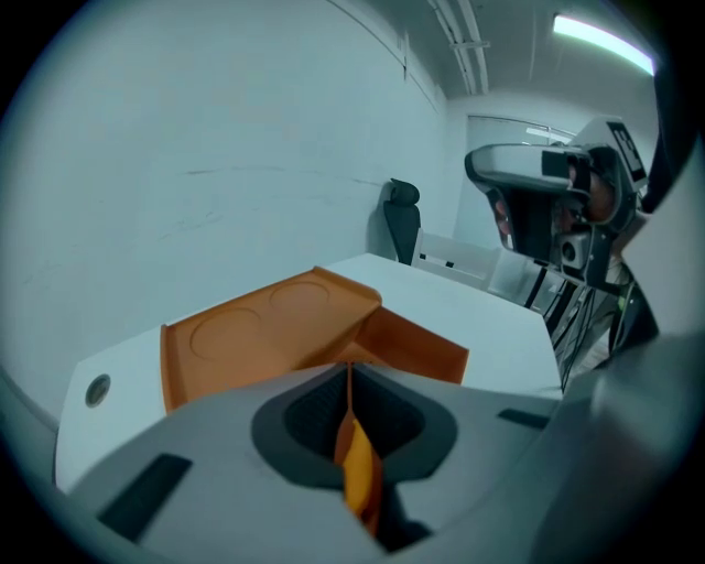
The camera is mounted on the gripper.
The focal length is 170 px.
If I'm looking through this camera, how far away is pixel x=438, y=350? Roughly is fine.
around 184 millimetres
Could you figure out which of pixel x=483, y=253 and pixel x=442, y=359 is farther away?
pixel x=483, y=253
Compared with pixel x=313, y=281, is pixel x=445, y=316 closer to the camera? (Y/N)
N
